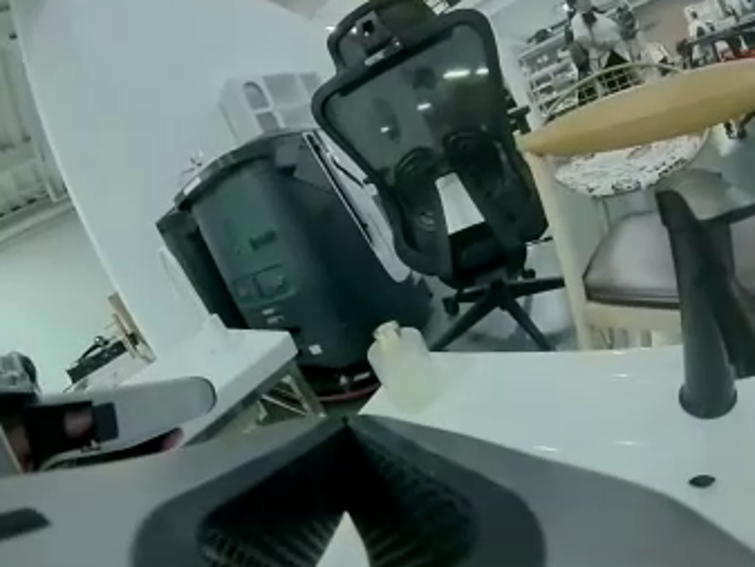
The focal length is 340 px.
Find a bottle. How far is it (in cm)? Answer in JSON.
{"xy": [402, 361], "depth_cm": 36.3}
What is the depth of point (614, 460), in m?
0.190
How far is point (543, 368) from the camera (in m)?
0.309
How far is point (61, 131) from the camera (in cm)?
107.8
